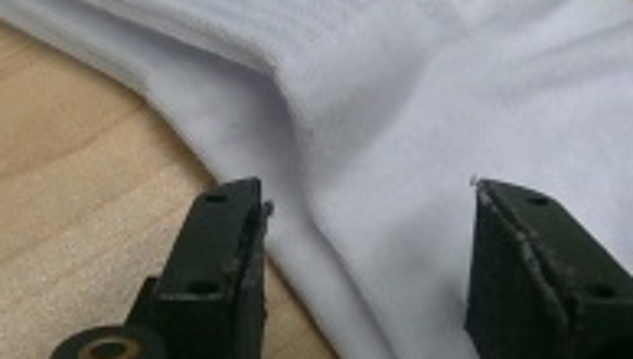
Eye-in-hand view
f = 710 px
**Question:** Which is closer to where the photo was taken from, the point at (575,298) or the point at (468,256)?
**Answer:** the point at (575,298)

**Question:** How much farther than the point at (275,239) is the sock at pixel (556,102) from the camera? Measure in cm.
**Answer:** 2.0 centimeters

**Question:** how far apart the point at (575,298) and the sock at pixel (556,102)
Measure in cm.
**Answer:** 5.7 centimeters

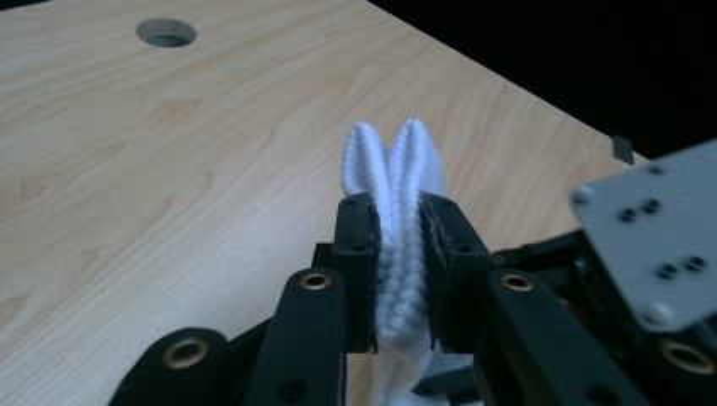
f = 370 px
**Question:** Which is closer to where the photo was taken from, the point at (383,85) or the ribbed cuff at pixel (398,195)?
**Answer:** the ribbed cuff at pixel (398,195)

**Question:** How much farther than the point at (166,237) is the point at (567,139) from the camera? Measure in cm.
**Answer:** 17.6 centimeters

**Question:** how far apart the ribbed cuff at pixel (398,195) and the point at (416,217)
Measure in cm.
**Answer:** 1.3 centimeters

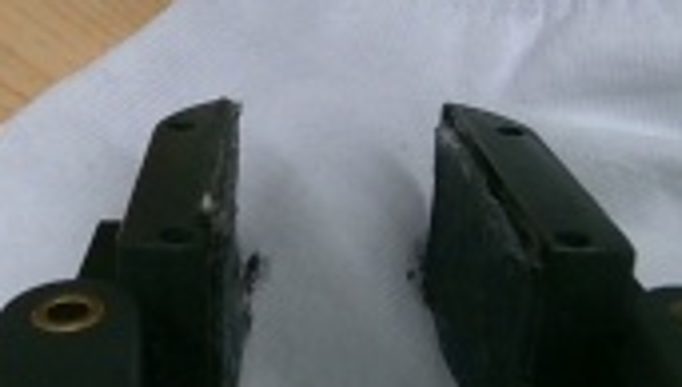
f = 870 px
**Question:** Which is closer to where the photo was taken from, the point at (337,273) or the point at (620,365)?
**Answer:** the point at (620,365)

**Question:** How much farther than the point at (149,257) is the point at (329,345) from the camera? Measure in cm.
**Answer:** 3.4 centimeters

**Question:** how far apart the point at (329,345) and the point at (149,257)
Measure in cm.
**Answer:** 3.9 centimeters

